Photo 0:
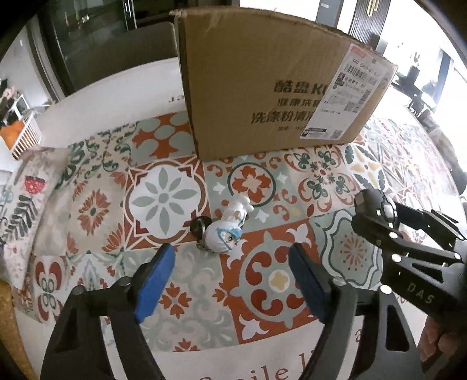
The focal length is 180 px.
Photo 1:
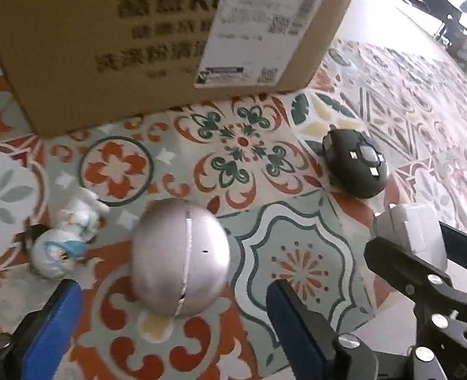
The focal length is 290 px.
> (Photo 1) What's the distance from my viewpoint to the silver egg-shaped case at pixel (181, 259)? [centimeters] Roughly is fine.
13 centimetres
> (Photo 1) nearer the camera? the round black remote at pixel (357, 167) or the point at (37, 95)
the point at (37, 95)
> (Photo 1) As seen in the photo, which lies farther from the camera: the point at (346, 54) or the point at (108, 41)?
the point at (346, 54)
